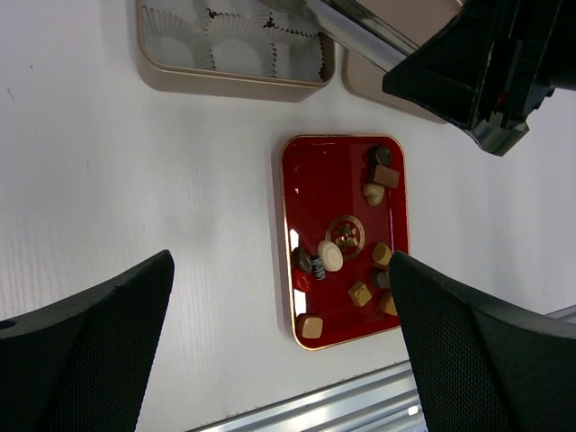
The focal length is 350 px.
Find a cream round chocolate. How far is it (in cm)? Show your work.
Pixel: (328, 252)
Edge pixels: (323, 241), (338, 270)
Size in the image = sqrt((338 - 323)^2 + (270 - 241)^2) = 33 px
Actual size ≈ 3.8 cm
Depth = focal length * actual size / size in the image = 350 * 3.8 / 33 = 40.3 cm
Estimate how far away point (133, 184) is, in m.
0.332
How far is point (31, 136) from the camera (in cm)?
29.9
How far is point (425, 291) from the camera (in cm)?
11.3
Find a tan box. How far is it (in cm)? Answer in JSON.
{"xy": [163, 76], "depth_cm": 30.7}
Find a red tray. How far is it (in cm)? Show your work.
Pixel: (325, 168)
Edge pixels: (340, 136), (353, 338)
Size in the image = sqrt((353 - 340)^2 + (338 - 136)^2) = 202 px
Actual size ≈ 23.9 cm
Depth = focal length * actual size / size in the image = 350 * 23.9 / 202 = 41.4 cm
